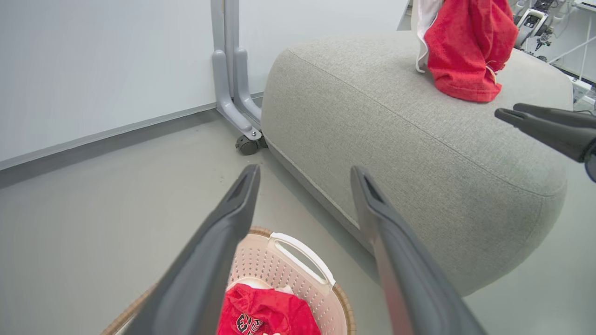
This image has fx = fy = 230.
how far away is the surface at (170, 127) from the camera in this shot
Depth: 28.1 inches.
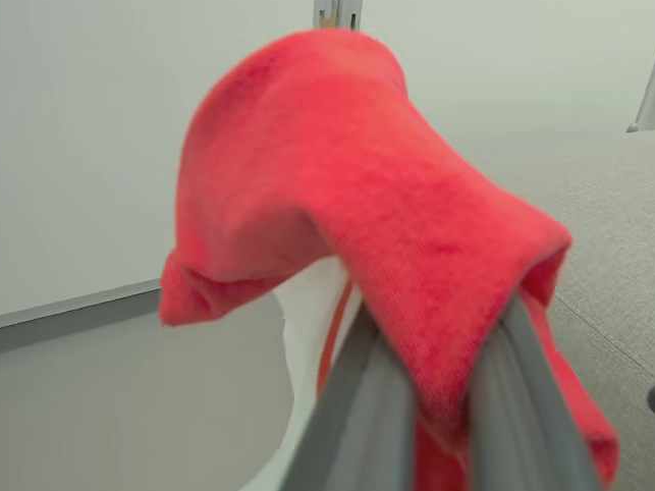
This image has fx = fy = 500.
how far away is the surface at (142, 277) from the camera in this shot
Depth: 33.8 inches.
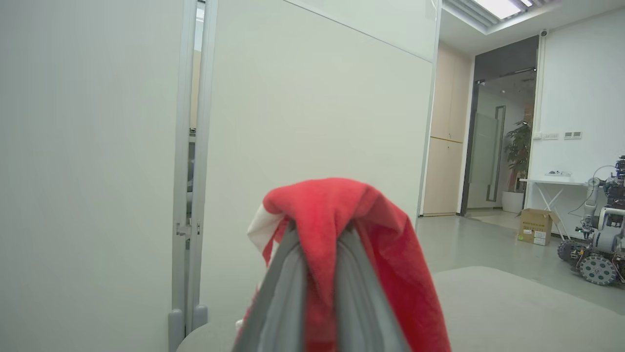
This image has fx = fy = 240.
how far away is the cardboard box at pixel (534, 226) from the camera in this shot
Depth: 92.7 inches.
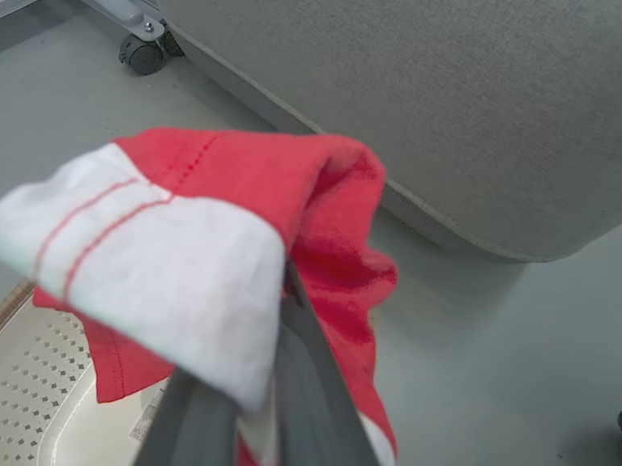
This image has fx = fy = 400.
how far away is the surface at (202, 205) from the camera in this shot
Depth: 2.8 inches.
